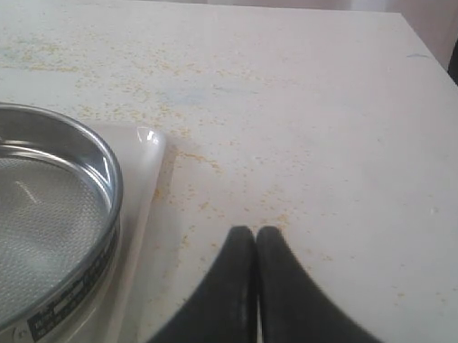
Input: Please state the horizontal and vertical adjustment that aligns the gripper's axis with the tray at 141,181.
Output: Left: 8.4 centimeters; down: 8.1 centimeters.
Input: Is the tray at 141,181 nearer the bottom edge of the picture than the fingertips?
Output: No.
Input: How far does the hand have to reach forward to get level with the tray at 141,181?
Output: 22.6 centimeters.
